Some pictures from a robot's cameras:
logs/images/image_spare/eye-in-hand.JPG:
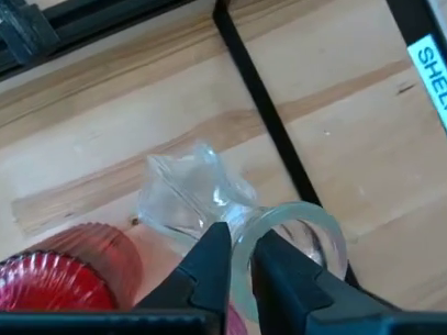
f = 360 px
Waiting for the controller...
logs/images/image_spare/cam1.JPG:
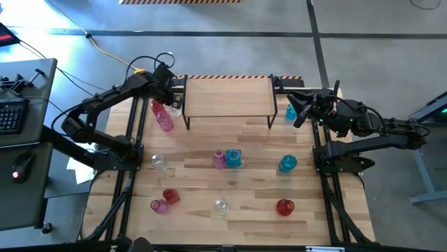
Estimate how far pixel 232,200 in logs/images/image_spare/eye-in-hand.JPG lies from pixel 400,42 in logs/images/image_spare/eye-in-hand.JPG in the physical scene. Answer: about 18.3 centimeters
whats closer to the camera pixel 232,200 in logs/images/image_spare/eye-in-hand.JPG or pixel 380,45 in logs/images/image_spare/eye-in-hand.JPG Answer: pixel 232,200 in logs/images/image_spare/eye-in-hand.JPG
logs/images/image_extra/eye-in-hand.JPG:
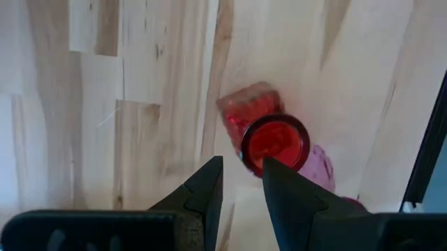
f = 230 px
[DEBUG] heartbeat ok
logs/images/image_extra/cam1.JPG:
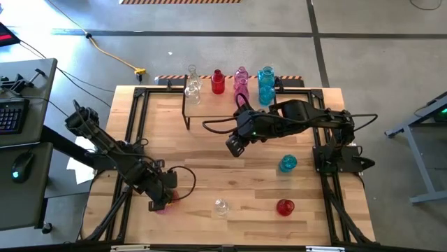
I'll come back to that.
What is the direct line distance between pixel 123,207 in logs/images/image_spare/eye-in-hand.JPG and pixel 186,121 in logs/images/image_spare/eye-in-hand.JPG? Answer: about 6.6 centimeters
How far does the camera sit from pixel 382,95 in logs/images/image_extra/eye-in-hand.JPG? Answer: about 22.3 centimeters
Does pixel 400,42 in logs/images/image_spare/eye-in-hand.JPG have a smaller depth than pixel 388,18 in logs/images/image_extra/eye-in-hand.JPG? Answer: no
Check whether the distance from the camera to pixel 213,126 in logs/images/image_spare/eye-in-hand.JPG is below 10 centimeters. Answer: no
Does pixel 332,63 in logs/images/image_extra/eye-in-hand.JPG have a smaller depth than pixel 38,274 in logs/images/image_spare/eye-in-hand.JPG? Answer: no
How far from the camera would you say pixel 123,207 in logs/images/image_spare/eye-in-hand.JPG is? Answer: about 21.9 centimeters
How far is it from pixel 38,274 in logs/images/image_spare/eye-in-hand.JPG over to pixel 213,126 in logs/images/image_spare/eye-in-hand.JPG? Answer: about 13.6 centimeters
